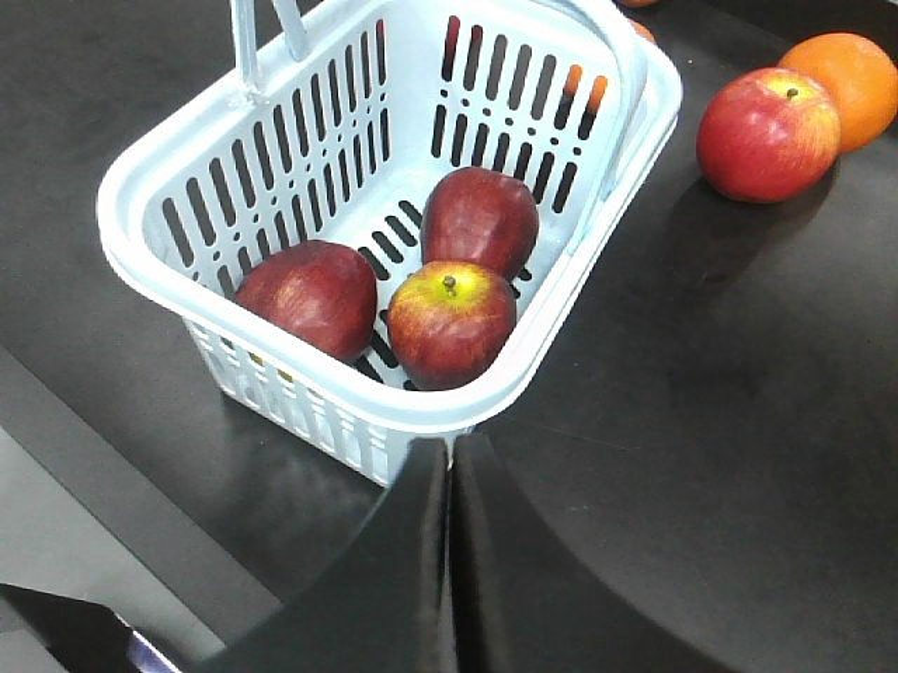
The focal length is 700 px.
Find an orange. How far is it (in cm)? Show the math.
Pixel: (846, 80)
Edge pixels: (817, 37), (883, 131)
Apparent size = √((883 - 817)² + (131 - 37)²) = 115 px
Physical size ≈ 9.0 cm
Depth = focal length · physical size / apparent size = 700 · 9.0 / 115 = 54.8 cm
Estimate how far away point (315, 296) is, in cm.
36.8
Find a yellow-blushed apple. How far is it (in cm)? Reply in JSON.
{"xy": [452, 321], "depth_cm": 36.1}
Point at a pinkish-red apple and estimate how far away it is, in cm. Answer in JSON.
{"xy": [766, 133], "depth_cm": 49.2}
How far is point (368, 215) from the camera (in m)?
0.504
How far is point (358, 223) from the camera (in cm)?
49.8
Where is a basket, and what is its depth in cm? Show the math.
Pixel: (184, 128)
Edge pixels: (220, 79), (578, 294)
Apparent size = √((578 - 220)² + (294 - 79)²) = 418 px
Physical size ≈ 19.8 cm
Depth = focal length · physical size / apparent size = 700 · 19.8 / 418 = 33.2 cm
